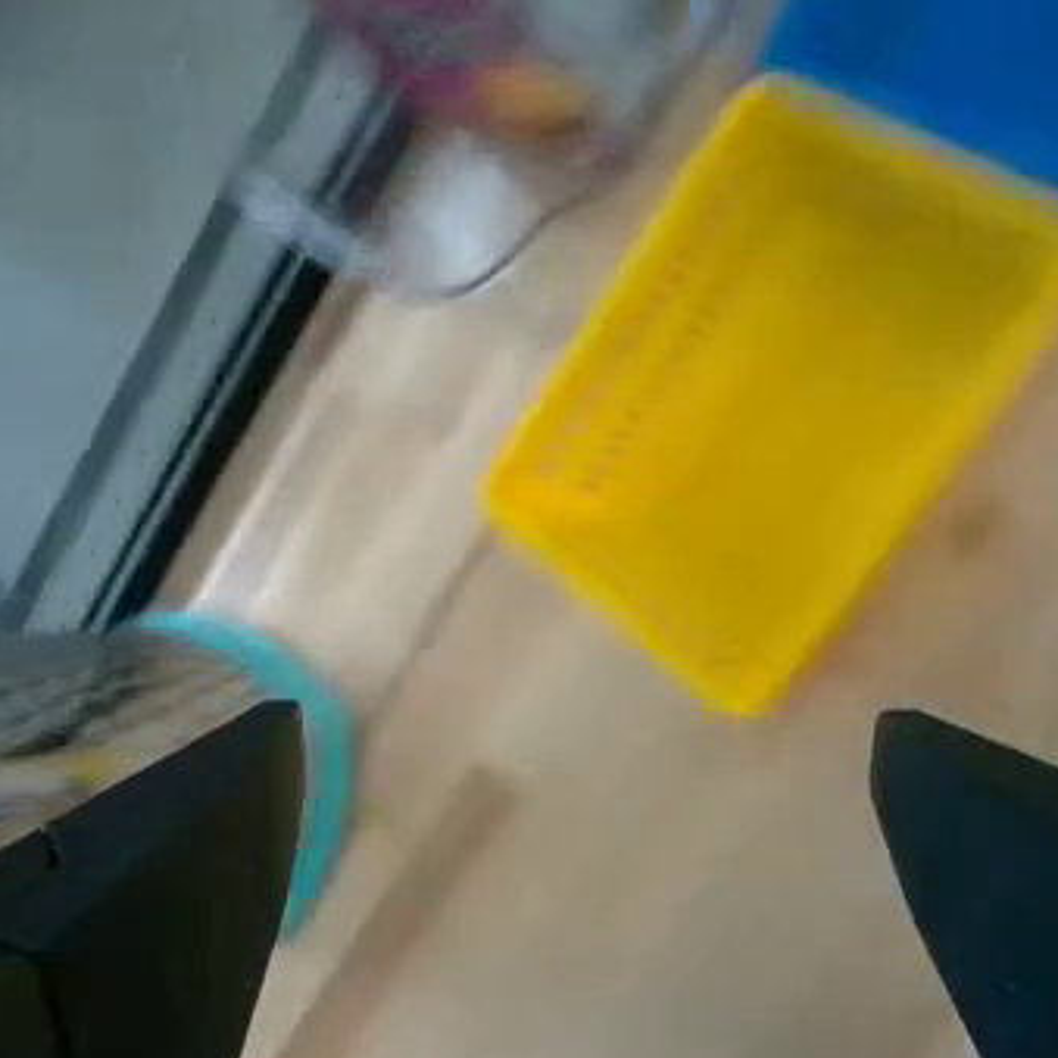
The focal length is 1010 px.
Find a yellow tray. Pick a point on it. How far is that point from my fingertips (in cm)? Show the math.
Where the fingertips would meet: at (592, 748), depth ≈ 11.0 cm
Yellow tray: at (803, 372), depth ≈ 33.0 cm
Forward = object depth − fingertip depth = 33.0 − 11.0 = 22.0 cm
Right of the fingertips ≈ 9.0 cm
Down from the fingertips ≈ -8.4 cm
Total distance = √(forward² + right² + down²) = √(22.0² + 9.0² + (-8.4)²) = 25.2 cm
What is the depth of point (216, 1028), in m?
0.085
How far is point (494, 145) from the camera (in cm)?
39.5
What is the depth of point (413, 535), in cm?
40.5
